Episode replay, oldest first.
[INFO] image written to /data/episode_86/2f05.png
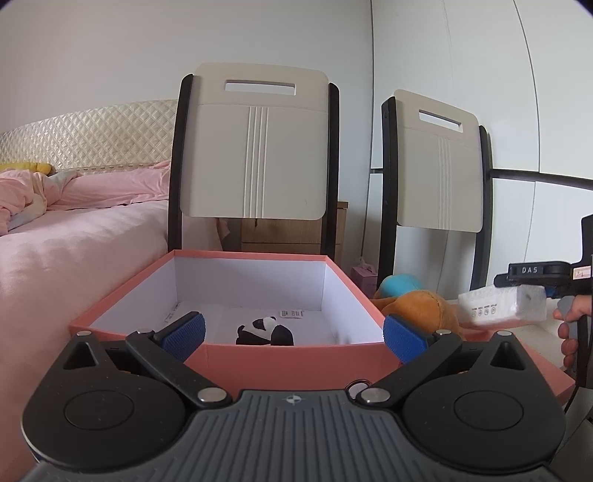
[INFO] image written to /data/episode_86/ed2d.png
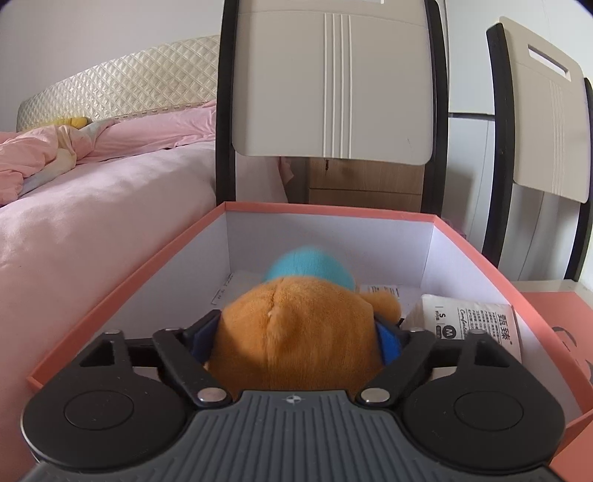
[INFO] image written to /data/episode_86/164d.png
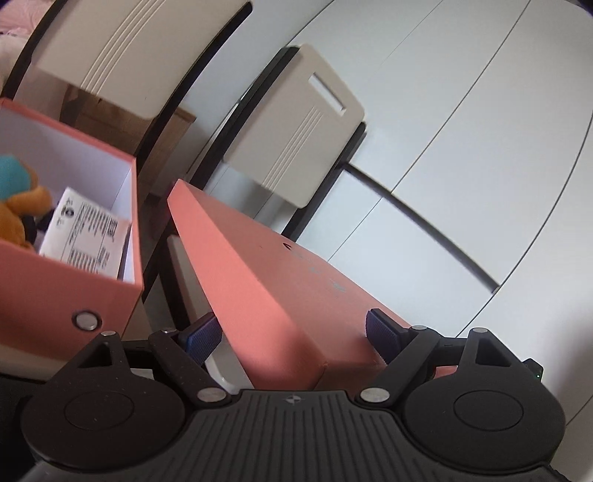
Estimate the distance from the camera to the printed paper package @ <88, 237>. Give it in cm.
Approx. 20.6 cm
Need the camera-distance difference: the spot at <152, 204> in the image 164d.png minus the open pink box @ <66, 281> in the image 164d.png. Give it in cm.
Approx. 114.1 cm
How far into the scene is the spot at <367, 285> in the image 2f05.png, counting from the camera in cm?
Approx. 124.2 cm
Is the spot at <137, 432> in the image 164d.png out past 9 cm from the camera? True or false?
False
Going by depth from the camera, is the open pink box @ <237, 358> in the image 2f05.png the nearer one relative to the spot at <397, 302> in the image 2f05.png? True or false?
True
